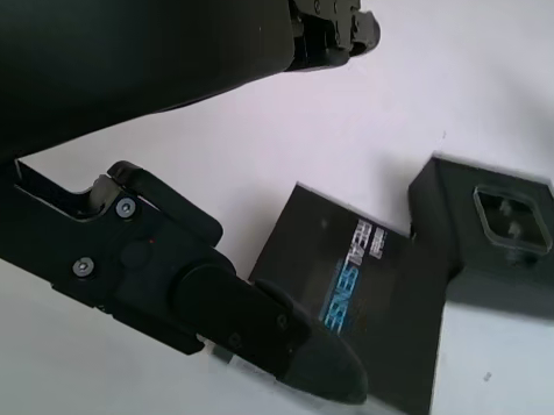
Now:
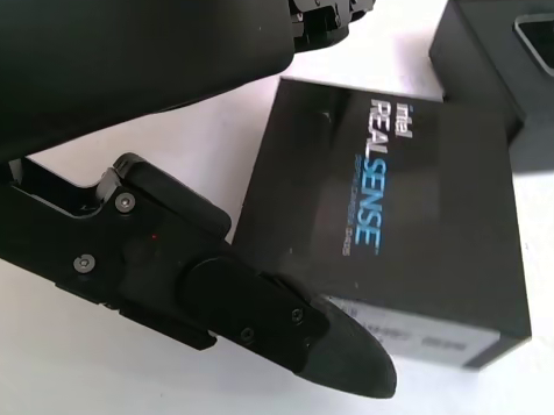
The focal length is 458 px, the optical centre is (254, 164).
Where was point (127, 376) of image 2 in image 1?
[116, 379]
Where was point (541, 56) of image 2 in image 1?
[487, 220]
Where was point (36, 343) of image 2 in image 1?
[49, 333]
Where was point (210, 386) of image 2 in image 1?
[179, 405]
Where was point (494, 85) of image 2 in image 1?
[448, 233]
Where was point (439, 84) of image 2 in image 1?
[409, 216]
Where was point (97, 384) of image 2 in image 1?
[90, 379]
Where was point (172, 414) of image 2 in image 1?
out of view
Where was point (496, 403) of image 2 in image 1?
out of view
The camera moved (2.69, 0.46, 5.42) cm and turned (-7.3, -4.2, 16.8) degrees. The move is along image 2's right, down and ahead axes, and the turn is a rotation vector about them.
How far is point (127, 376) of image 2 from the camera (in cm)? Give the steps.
Match in image 1: (116, 379)
Lens distortion: small
With the camera's turn undone = (116, 379) rotated by (7.3, 4.2, -16.8) degrees = (213, 333)
Shift in x = 213 - 127 = 86 px
Pixels from centre = 213 - 254 = -41 px
Depth = (focal length * move right - pixels from centre * move ahead) / shift = (458 * 2.69 - (-41) * 5.42) / 86 = (1232.02 - (-222.22)) / 86 = 1454.24 / 86 = 16.9 cm
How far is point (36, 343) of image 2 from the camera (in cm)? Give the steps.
Match in image 1: (49, 333)
Lens distortion: small
With the camera's turn undone = (49, 333) rotated by (7.3, 4.2, -16.8) degrees = (140, 310)
Shift in x = 140 - 36 = 104 px
Pixels from centre = 140 - 254 = -114 px
Depth = (focal length * move right - pixels from centre * move ahead) / shift = (458 * 2.69 - (-114) * 5.42) / 104 = (1232.02 - (-617.88)) / 104 = 1849.9 / 104 = 17.8 cm
